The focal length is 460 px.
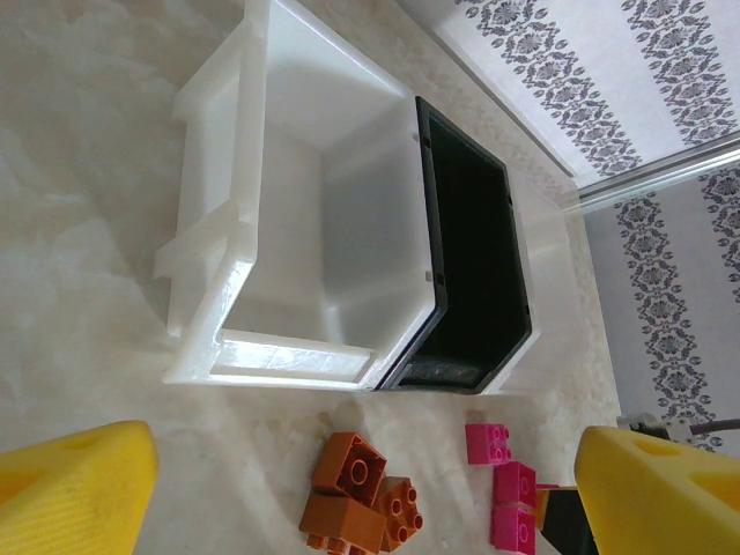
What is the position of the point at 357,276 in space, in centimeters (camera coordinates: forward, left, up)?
(27.0, 0.3, 0.3)

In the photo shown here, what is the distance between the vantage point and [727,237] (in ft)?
2.339

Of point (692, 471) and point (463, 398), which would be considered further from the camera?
point (463, 398)

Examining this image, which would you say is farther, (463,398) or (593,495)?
(463,398)

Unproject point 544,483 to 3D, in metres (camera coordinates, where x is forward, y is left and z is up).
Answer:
(0.452, -0.182, -0.203)

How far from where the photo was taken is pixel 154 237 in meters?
0.221

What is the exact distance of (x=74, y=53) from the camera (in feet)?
0.706

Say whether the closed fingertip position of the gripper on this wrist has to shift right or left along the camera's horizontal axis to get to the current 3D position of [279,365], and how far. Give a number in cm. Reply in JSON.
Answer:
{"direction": "left", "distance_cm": 4.1}

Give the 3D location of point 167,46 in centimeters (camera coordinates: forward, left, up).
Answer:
(25.4, 11.0, 13.2)

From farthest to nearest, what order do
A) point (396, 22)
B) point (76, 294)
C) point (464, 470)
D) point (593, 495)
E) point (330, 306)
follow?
point (396, 22)
point (464, 470)
point (330, 306)
point (76, 294)
point (593, 495)

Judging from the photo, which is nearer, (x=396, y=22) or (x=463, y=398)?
(x=463, y=398)

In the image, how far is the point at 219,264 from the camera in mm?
169

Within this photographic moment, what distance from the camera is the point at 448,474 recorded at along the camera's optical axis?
1.129 ft

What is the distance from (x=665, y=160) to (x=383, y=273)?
760 mm

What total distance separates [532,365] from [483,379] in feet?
0.314

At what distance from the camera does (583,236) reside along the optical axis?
0.781 metres

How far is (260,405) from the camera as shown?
24.2 cm

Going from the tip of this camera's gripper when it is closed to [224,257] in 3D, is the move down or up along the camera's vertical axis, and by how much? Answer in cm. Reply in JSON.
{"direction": "up", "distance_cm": 4.3}

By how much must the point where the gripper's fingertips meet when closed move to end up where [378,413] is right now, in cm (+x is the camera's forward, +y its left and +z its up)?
(21.3, -1.0, -5.5)

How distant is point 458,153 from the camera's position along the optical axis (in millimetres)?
338

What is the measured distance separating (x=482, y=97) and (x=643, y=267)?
0.444 m

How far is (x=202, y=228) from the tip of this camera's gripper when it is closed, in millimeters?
115

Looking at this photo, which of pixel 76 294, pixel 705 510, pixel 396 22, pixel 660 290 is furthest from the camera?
pixel 660 290

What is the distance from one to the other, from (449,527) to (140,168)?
31.2 cm

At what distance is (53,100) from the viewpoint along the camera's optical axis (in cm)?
20.3

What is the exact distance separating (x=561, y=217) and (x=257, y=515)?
1.221 ft

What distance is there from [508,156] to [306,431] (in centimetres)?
48.3
